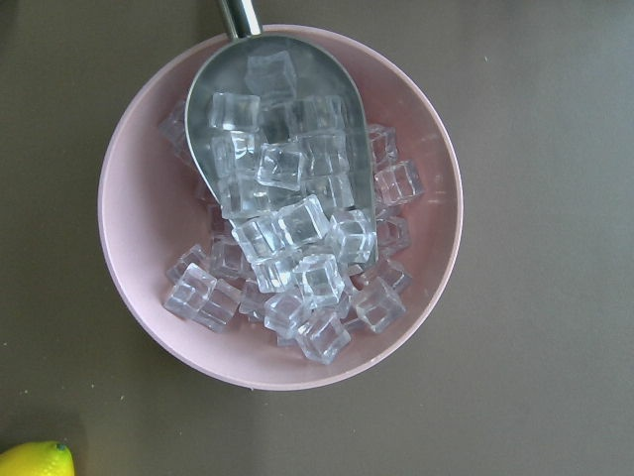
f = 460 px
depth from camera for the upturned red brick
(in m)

I don't see an upturned red brick.

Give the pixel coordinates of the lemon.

(36, 460)

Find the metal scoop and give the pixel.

(333, 74)

